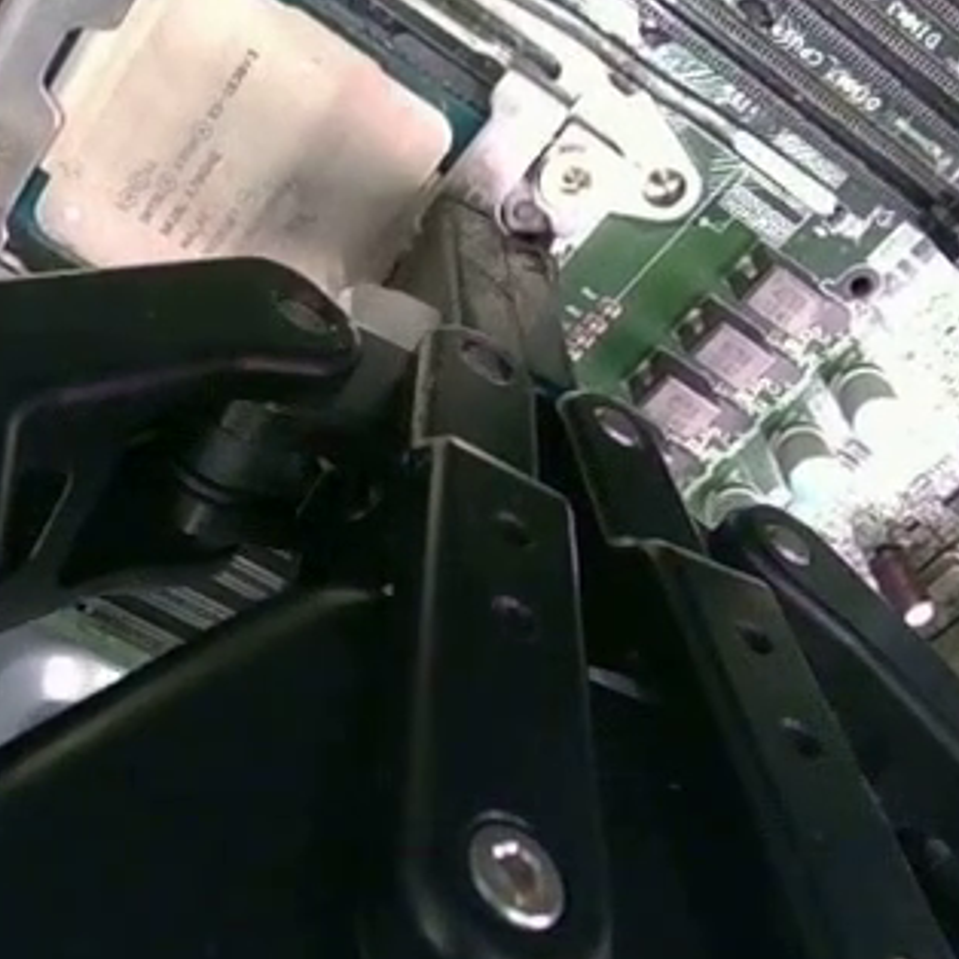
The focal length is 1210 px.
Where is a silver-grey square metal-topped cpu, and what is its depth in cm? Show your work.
Position in the image: (227, 123)
Endpoints: (81, 70), (393, 257)
Apparent size = √((393 - 81)² + (257 - 70)²) = 364 px
Actual size ≈ 4.5 cm
Depth = focal length · actual size / apparent size = 1210 · 4.5 / 364 = 15.0 cm
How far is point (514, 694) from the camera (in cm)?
7.6
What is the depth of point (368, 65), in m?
0.14
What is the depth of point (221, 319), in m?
0.10
